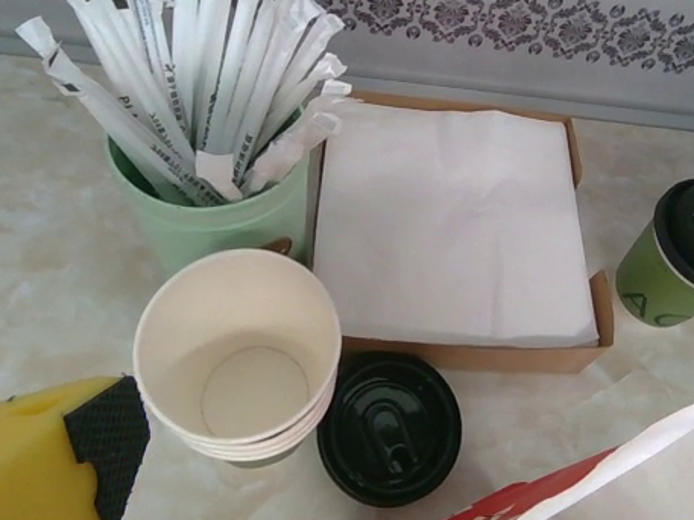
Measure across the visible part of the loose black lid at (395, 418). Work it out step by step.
True span ≈ 9.0 cm
Endpoints: (365, 504), (417, 359)
Span in the image = √((417 - 365)² + (504 - 359)²) = 154 px
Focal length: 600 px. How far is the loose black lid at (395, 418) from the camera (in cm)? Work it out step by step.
Depth = focal length × true span / span in the image = 600 × 9.0 / 154 = 35.1 cm
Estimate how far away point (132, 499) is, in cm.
35.4
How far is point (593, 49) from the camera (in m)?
0.58
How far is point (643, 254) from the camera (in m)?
0.43
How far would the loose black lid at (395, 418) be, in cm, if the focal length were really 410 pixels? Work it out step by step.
Depth = focal length × true span / span in the image = 410 × 9.0 / 154 = 24.0 cm
